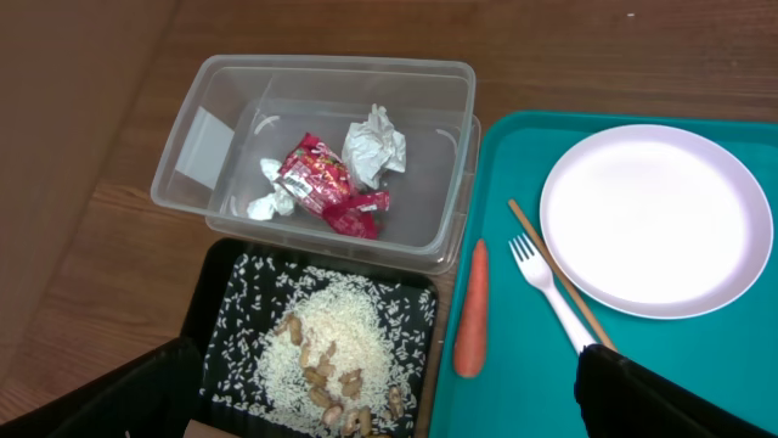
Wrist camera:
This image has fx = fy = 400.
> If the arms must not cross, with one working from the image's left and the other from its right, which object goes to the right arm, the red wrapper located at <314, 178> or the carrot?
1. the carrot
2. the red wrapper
1
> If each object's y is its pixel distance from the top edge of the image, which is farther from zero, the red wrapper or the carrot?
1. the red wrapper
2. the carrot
2
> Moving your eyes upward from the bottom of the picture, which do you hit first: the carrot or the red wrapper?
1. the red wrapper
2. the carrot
2
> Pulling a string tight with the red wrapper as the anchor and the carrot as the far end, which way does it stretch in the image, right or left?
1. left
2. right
2
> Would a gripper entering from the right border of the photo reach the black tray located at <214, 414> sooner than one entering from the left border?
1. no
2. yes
1
